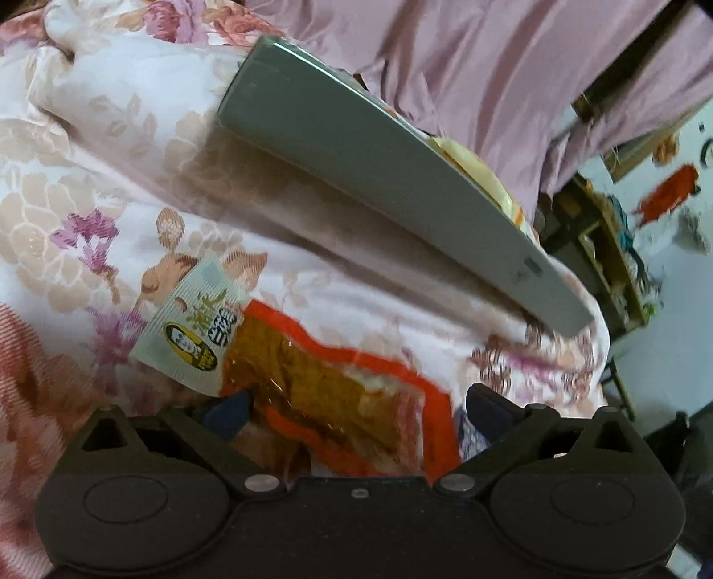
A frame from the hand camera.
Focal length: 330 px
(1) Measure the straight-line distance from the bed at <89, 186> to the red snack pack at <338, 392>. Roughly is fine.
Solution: 6 inches.
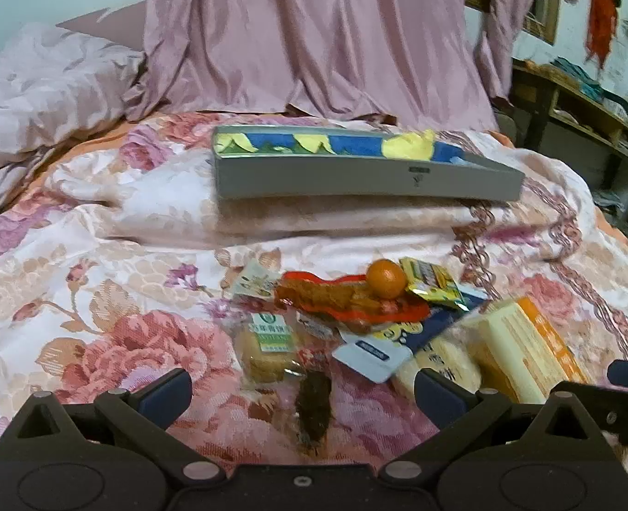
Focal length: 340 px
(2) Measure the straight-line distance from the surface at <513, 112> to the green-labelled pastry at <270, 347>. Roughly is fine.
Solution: 52 inches.
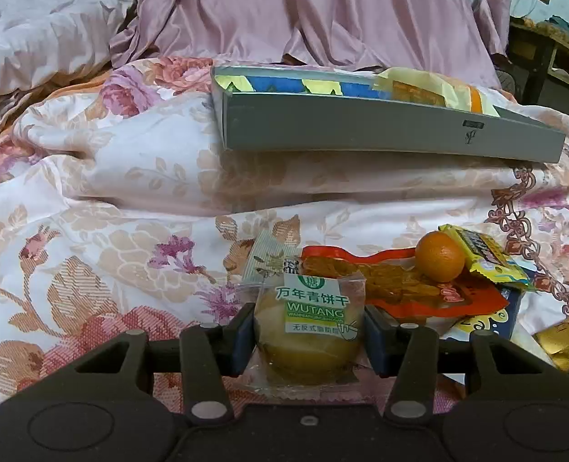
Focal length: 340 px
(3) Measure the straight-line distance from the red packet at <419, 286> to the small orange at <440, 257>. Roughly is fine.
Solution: 1 inch.
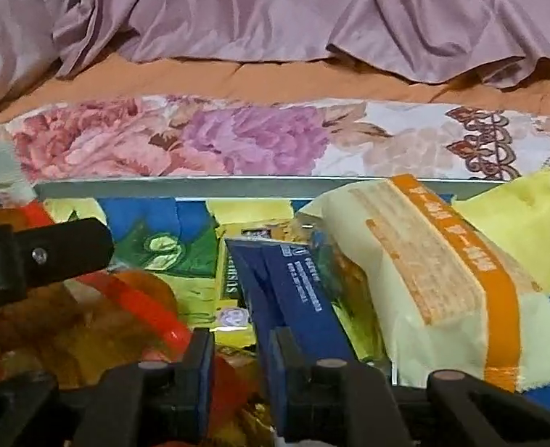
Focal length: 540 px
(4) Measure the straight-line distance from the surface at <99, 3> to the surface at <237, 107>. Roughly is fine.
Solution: 19 inches.
